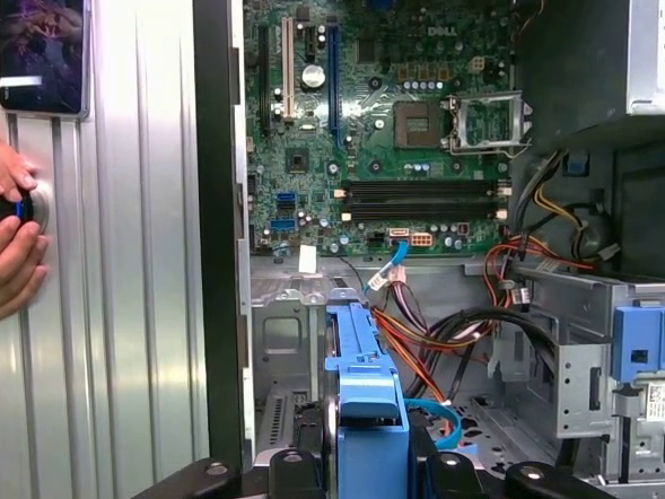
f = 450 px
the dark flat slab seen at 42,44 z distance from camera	39.4 cm.
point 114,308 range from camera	42.1 cm.
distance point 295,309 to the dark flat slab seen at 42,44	33.0 cm.
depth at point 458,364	43.8 cm.
